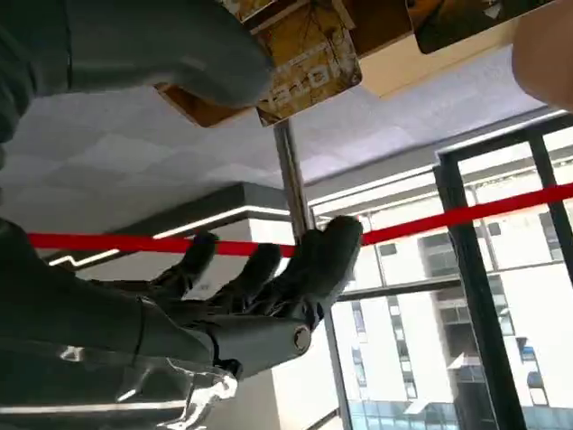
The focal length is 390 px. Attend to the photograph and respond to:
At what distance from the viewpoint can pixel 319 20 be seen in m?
0.15

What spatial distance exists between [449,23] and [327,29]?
4.3 centimetres

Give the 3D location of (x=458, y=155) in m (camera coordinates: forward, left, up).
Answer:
(2.593, -1.093, 0.377)

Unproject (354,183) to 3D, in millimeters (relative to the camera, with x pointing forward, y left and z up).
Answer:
(2848, -476, 222)

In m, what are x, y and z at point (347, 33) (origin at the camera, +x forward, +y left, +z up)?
(0.151, -0.023, 0.069)

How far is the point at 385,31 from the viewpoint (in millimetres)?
149

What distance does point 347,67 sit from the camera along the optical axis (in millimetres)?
153

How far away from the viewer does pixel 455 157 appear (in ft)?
8.53

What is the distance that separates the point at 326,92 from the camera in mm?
159

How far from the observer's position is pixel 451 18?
13.8 centimetres

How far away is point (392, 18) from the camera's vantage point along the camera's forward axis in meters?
0.15

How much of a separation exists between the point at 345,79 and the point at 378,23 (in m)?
0.02

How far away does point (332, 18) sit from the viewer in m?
0.15

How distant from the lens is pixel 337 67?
6.10 inches
